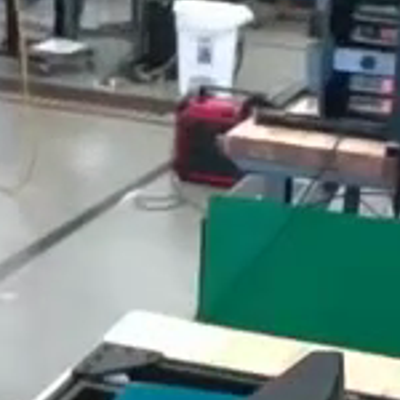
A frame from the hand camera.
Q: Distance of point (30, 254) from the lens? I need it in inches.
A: 133.1
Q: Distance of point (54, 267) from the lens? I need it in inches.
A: 129.2
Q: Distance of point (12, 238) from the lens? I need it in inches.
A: 138.5
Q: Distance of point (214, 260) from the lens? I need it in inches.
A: 73.1
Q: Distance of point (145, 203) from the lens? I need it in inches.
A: 155.9
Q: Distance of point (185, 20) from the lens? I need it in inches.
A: 210.6
